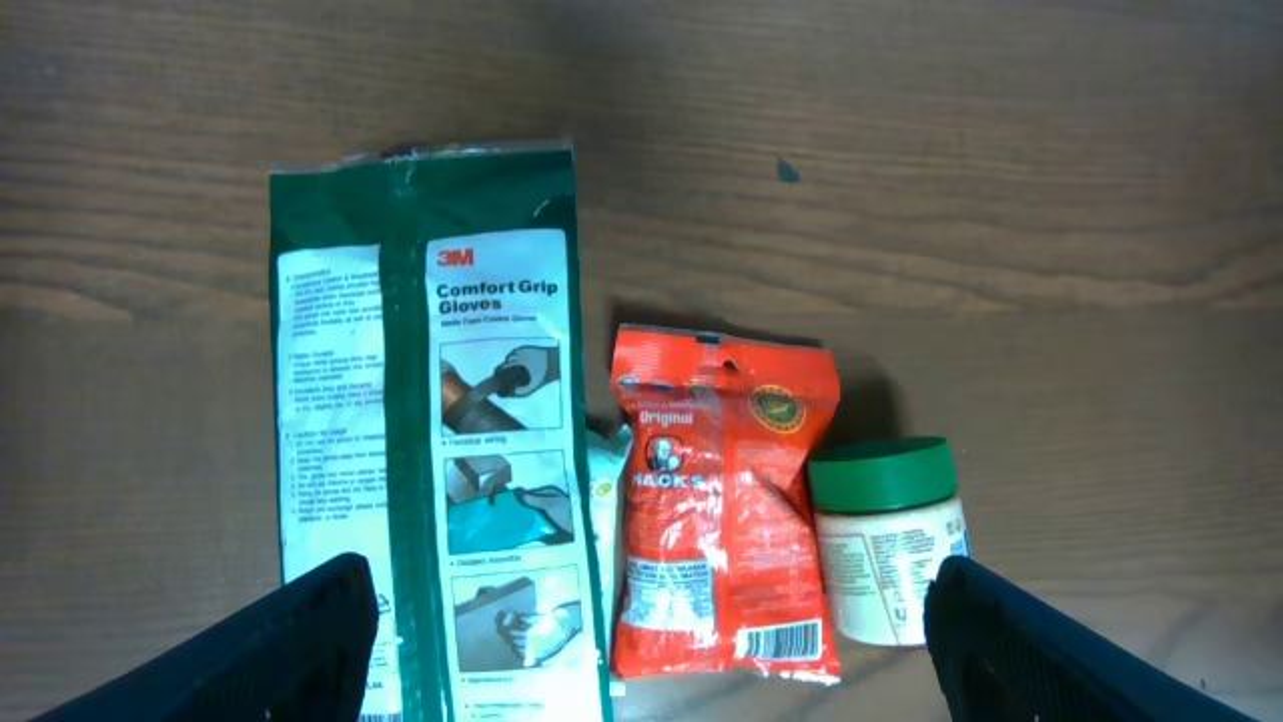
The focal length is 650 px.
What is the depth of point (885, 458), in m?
0.283
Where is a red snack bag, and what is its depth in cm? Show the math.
Position in the image: (728, 400)
Edge pixels: (725, 337), (725, 668)
Span in the image = 668 - 337 = 331 px
Actual span ≈ 15.3 cm
Distance from the camera = focal length * actual span / span in the image = 650 * 15.3 / 331 = 30.0 cm
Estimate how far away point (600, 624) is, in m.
0.267
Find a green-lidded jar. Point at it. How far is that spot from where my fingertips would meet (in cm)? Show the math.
Where the fingertips would meet: at (640, 593), depth ≈ 9.5 cm
Green-lidded jar: at (885, 482), depth ≈ 28.2 cm
Forward = object depth - fingertip depth = 28.2 - 9.5 = 18.7 cm
Right of the fingertips ≈ 10.4 cm
Down from the fingertips ≈ 1.8 cm
Distance = sqrt(forward^2 + right^2 + down^2) = sqrt(18.7^2 + 10.4^2 + 1.8^2) = 21.5 cm
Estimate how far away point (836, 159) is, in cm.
35.8
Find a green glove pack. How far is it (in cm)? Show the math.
Position in the image: (434, 478)
Edge pixels: (280, 452), (582, 430)
Span in the image = sqrt((582 - 280)^2 + (452 - 430)^2) = 303 px
Actual span ≈ 12.9 cm
Distance from the camera = focal length * actual span / span in the image = 650 * 12.9 / 303 = 27.7 cm
